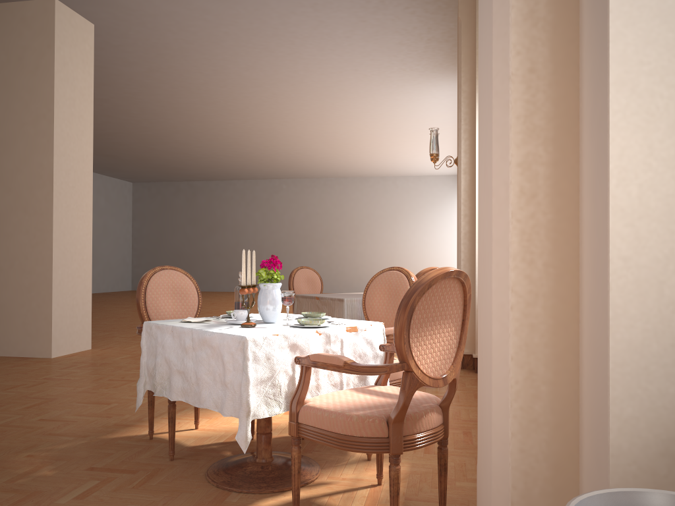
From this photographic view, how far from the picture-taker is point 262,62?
8.80 metres

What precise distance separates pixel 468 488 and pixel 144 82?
9.16m

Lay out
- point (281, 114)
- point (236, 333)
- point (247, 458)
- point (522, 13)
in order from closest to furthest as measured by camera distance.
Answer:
point (522, 13) → point (236, 333) → point (247, 458) → point (281, 114)

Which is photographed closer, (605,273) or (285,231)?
(605,273)

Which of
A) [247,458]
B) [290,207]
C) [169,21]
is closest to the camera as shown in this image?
[247,458]

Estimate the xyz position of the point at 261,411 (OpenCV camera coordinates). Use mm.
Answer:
(-279, 555, 2141)

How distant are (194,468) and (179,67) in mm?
7709

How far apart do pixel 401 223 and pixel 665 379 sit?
19101 millimetres

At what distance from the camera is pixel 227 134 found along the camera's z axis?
44.9ft

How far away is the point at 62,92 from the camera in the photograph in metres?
5.99

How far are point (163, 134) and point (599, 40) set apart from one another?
13.8 metres

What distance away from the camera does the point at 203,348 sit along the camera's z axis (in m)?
2.29

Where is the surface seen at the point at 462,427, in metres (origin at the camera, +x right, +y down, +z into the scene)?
(0.72, 0.97, 3.38)

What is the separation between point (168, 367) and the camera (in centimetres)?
247

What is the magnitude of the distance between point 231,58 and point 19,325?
486 centimetres

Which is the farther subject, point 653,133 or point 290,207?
point 290,207

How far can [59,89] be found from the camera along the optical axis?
5.95 metres

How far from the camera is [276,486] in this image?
2.42 meters

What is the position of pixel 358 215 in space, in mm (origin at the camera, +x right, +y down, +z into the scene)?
(736, -1524, 20085)

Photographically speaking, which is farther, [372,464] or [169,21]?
[169,21]

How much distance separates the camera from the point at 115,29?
7622 millimetres

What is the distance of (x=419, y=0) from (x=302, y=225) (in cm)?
1399

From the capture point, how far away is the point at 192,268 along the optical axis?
69.6 ft
